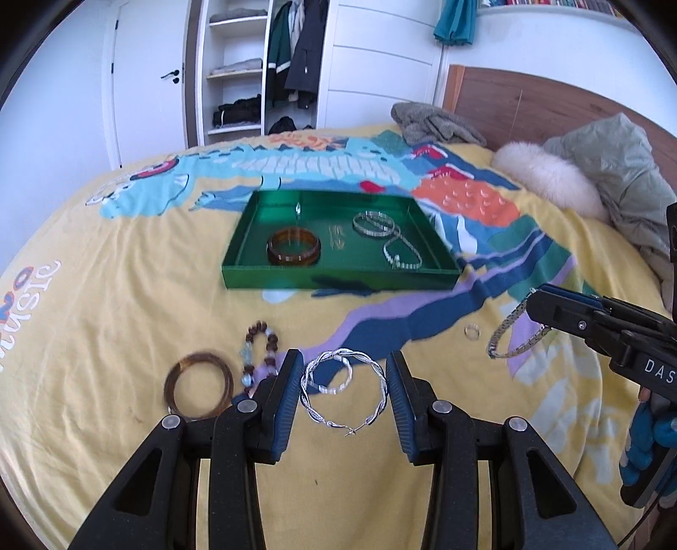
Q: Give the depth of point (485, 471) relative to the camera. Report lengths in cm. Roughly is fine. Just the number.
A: 16
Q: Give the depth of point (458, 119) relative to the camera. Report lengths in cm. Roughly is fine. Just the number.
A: 74
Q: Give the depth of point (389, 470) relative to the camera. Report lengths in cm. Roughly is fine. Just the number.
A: 17
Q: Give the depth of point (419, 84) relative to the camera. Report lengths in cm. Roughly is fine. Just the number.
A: 122
